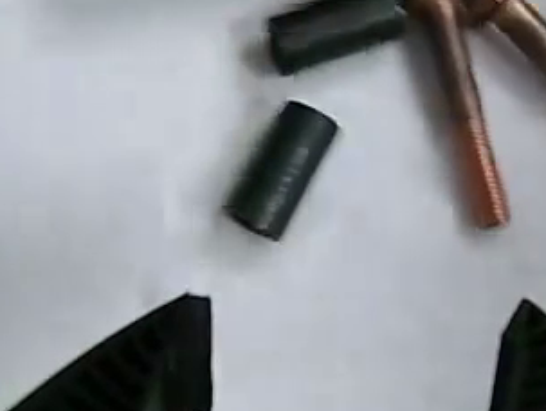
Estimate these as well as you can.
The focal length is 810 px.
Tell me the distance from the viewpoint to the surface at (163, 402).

114 millimeters

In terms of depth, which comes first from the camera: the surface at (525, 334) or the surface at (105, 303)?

the surface at (525, 334)

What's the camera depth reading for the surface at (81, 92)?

225 millimeters

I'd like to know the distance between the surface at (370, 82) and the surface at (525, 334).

120 millimeters

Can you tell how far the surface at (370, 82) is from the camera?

228 millimeters

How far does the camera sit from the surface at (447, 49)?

221 millimeters

